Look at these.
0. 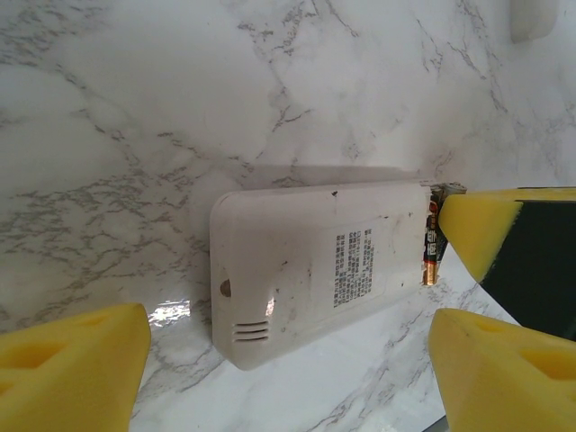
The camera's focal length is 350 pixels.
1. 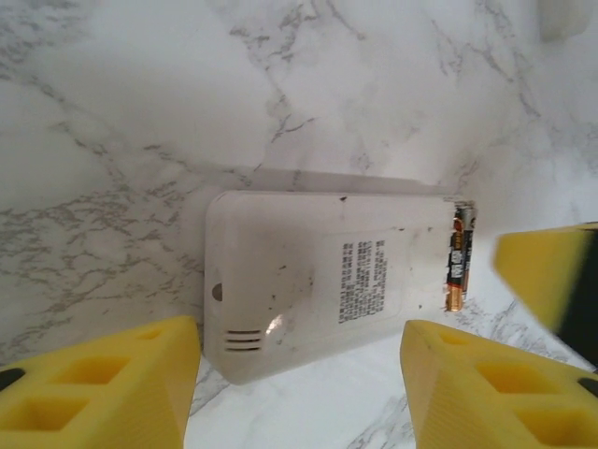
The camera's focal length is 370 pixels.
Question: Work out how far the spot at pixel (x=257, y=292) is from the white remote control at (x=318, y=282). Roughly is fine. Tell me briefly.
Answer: About 20 mm.

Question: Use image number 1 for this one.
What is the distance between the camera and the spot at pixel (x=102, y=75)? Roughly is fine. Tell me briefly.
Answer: Somewhere near 85 mm.

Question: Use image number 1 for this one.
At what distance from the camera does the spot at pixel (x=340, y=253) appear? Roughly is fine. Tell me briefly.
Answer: 111 mm or so.

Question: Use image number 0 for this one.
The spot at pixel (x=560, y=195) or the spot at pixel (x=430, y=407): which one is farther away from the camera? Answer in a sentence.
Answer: The spot at pixel (x=430, y=407) is farther.

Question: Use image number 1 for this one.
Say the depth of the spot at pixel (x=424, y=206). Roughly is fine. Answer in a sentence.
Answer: I'd say 136 mm.

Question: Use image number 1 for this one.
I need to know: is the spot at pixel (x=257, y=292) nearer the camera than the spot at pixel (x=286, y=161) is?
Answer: yep

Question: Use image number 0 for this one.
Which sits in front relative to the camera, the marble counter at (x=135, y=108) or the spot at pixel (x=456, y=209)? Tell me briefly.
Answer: The marble counter at (x=135, y=108), I think.

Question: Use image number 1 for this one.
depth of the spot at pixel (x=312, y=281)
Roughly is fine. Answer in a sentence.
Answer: It's about 105 mm away.

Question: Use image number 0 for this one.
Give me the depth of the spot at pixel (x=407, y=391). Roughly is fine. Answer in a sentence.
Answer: The camera is 201 mm from the spot at pixel (x=407, y=391).

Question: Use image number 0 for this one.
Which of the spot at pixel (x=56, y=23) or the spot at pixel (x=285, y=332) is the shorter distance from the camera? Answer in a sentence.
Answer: The spot at pixel (x=56, y=23) is nearer the lens.

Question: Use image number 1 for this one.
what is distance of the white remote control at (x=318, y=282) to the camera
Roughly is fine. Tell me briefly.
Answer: 107 mm from the camera.

